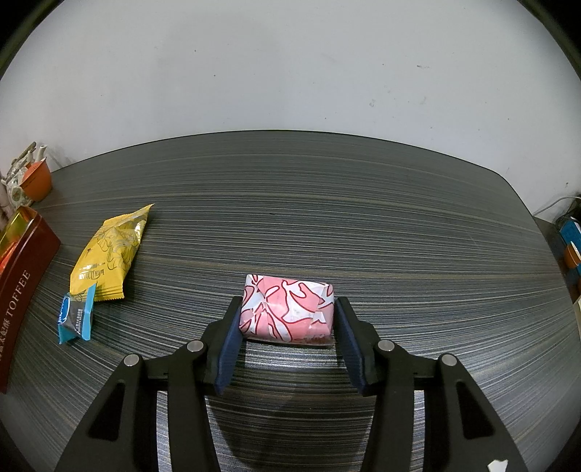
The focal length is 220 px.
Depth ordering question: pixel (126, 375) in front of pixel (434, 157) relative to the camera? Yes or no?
Yes
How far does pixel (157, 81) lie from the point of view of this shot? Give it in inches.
9.0
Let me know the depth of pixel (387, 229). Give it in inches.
7.2
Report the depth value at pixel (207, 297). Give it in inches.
5.5
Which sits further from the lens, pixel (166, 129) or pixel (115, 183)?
pixel (166, 129)
